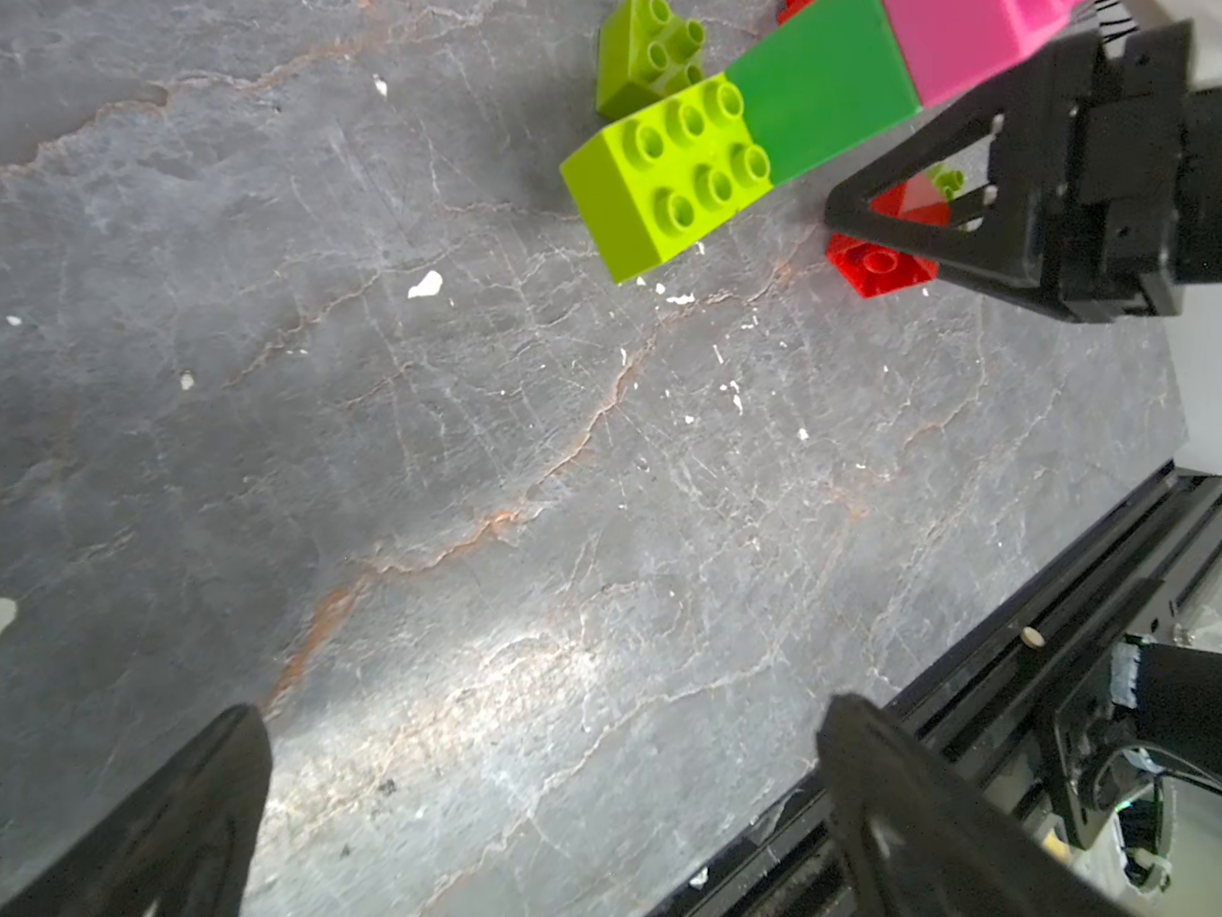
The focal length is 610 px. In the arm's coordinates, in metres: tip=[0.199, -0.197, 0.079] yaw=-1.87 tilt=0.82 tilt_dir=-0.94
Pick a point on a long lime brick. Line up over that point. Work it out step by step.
Long lime brick: at (672, 170)
Where the gripper would land: (386, 643)
Error right in the picture ≈ 0.046 m
Error up in the picture ≈ 0.106 m
Picture right, in the arm's axes = (cos(yaw), sin(yaw)) = (cos(-1.87), sin(-1.87)) = (-0.295, -0.956)
Picture up, in the arm's axes = (-sin(yaw), cos(yaw)) = (0.956, -0.295)
Move = error right × picture right + error up × picture up = 0.046 × (-0.295, -0.956) + 0.106 × (0.956, -0.295) = (0.088, -0.075) m
Goal = tip + move = (0.199, -0.197) + (0.088, -0.075) = (0.287, -0.272) m
Distance to move = √(0.088² + (-0.075)²) = 0.116 m
Lined up already (within 0.02 m)? 0.116 ≥ 0.02, so no
